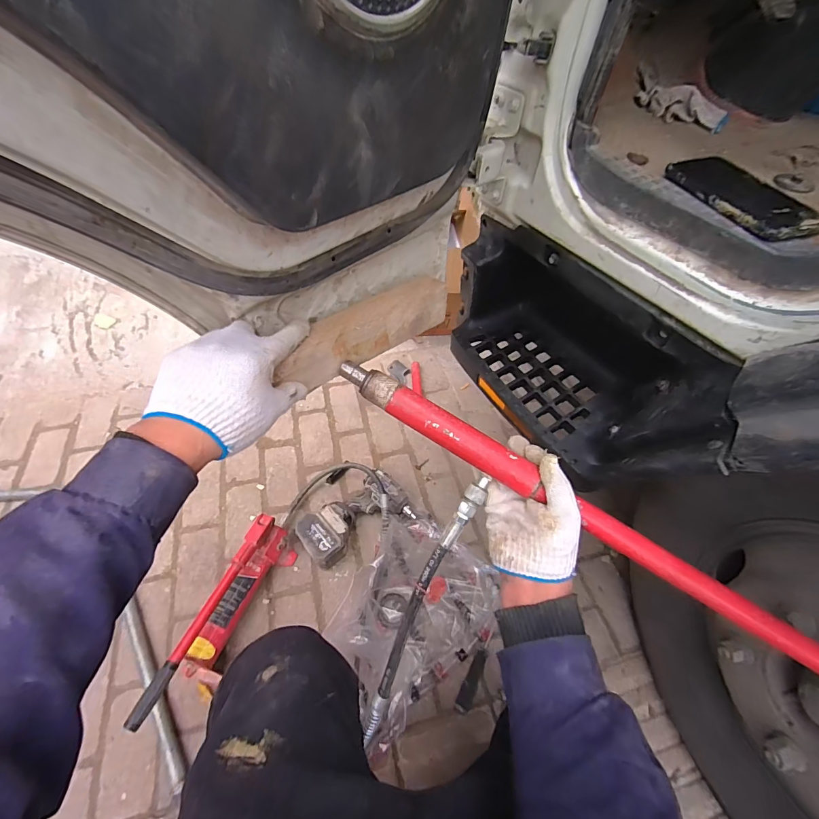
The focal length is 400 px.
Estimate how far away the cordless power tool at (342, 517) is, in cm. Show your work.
Edge pixels: (304, 550), (402, 490)
Actual size across the line of sight ≈ 27.6 cm
Size in pixels = √((402 - 304)² + (550 - 490)²) = 115 px
Depth = focal length × actual size / size in pixels = 400 × 27.6 / 115 = 96.0 cm
